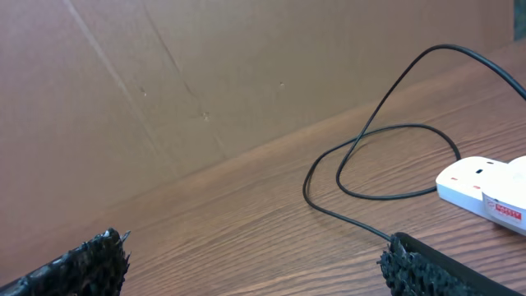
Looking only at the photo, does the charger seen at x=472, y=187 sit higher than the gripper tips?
Yes.
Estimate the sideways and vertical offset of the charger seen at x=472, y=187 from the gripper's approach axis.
To line the gripper up with the charger seen at x=472, y=187 in its own frame, it should move 21.2 centimeters to the right and 7.7 centimeters down.
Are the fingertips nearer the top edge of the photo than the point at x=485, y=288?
Yes.
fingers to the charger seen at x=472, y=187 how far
Straight-line range from the fingertips to the charger seen at x=472, y=187: 27.4 centimeters.
